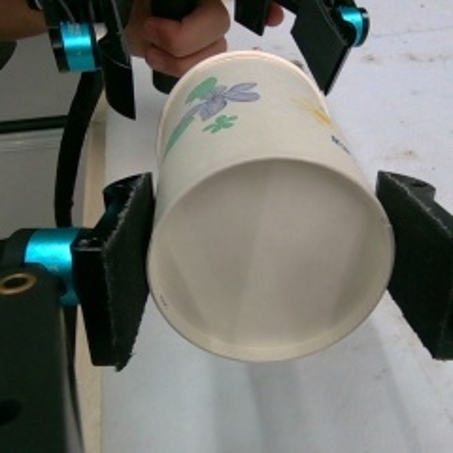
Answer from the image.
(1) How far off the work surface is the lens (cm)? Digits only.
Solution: 18.1
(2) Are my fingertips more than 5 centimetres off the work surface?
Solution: Yes
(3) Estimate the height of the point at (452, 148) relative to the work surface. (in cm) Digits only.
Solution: 0.0
